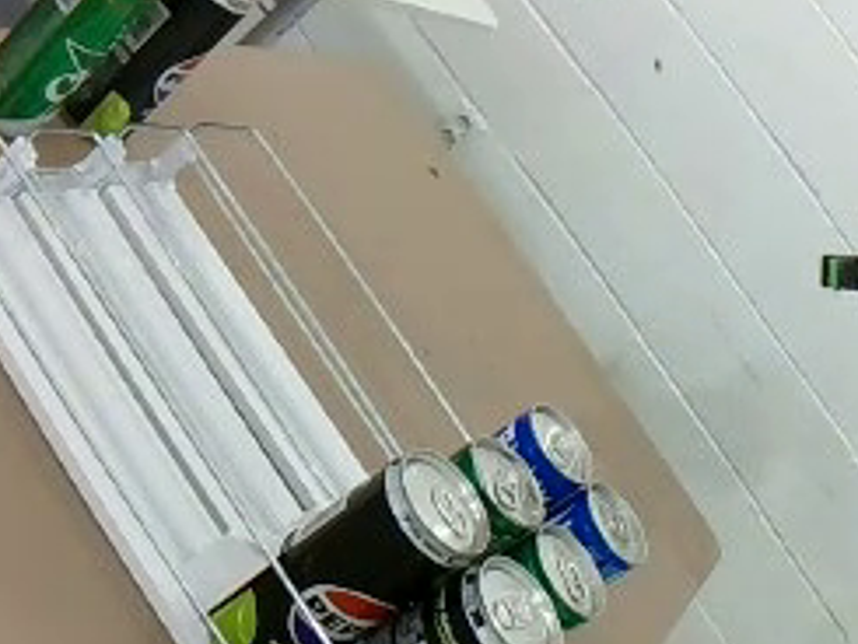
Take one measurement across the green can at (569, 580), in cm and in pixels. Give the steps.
Actual size ~ 5.0 cm
Opposite edges: (532, 535), (596, 614)
Apparent size = sqrt((596 - 532)**2 + (614 - 535)**2) = 102 px
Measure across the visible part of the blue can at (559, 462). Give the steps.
Actual size ~ 5.2 cm
Opposite edges: (523, 413), (581, 492)
Apparent size = sqrt((581 - 523)**2 + (492 - 413)**2) = 98 px
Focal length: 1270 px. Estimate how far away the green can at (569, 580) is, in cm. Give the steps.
Distance = focal length * actual size / apparent size = 1270 * 5.0 / 102 = 62.3 cm
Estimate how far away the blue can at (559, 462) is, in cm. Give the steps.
Distance = focal length * actual size / apparent size = 1270 * 5.2 / 98 = 67.4 cm
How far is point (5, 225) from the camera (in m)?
0.640
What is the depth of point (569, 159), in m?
2.189
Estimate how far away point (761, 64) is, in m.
2.018
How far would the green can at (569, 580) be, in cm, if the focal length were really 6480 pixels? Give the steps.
Distance = focal length * actual size / apparent size = 6480 * 5.0 / 102 = 317.6 cm
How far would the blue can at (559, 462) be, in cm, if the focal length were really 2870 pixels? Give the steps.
Distance = focal length * actual size / apparent size = 2870 * 5.2 / 98 = 152.3 cm
